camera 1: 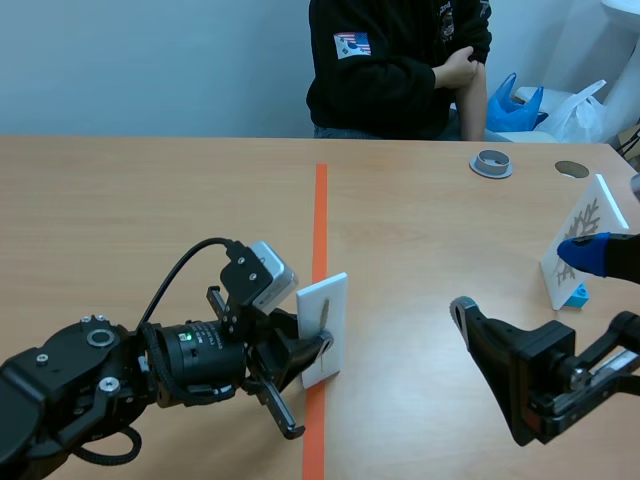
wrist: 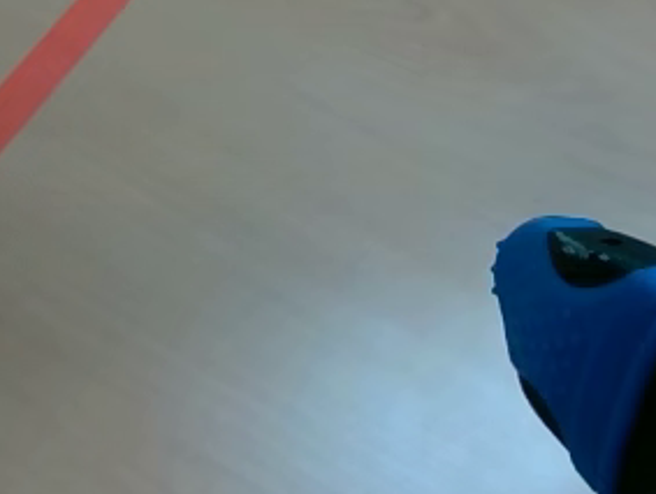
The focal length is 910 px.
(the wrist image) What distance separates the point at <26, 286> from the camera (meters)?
0.331m
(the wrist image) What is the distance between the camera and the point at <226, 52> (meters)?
0.400m
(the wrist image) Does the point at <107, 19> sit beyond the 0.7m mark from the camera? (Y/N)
N
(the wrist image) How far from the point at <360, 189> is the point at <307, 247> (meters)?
0.036m
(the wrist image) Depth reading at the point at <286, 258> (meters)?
0.356m
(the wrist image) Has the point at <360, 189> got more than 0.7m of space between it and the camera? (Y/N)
N
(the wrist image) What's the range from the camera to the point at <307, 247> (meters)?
0.361m
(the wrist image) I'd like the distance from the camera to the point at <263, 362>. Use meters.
0.334m
